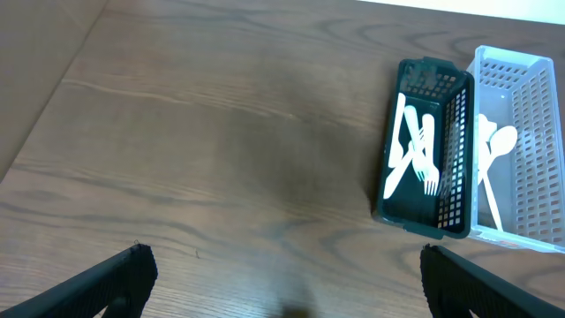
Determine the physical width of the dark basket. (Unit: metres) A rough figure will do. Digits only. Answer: 0.13
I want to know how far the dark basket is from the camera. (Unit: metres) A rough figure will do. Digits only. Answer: 0.46
